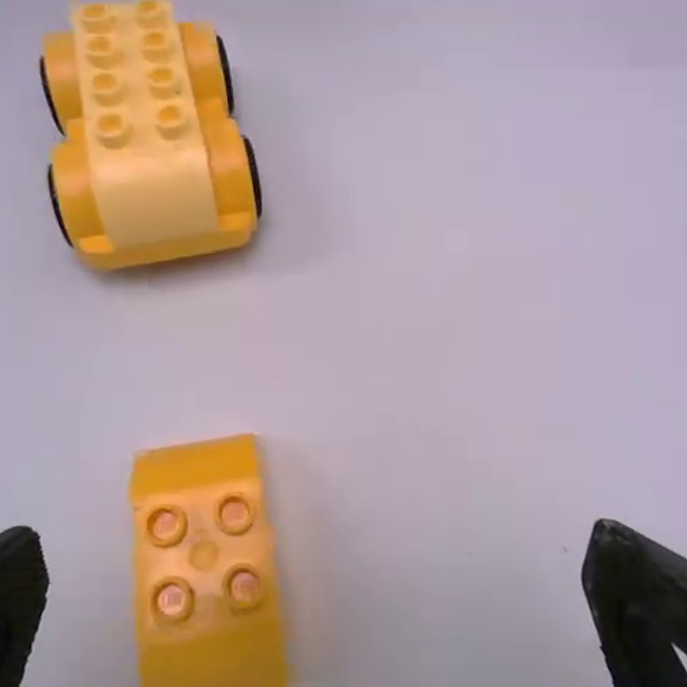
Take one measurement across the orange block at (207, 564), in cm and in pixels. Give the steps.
Physical size: about 3.2 cm
Opposite edges: (133, 570), (275, 560)
Size in the image = sqrt((275 - 133)^2 + (570 - 560)^2) = 142 px
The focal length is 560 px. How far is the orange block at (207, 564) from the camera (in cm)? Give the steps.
Depth = focal length * physical size / size in the image = 560 * 3.2 / 142 = 12.6 cm
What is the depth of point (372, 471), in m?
0.159
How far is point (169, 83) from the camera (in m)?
0.162
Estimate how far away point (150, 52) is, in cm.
16.8
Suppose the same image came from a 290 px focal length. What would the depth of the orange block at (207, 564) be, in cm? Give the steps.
Depth = focal length * physical size / size in the image = 290 * 3.2 / 142 = 6.5 cm
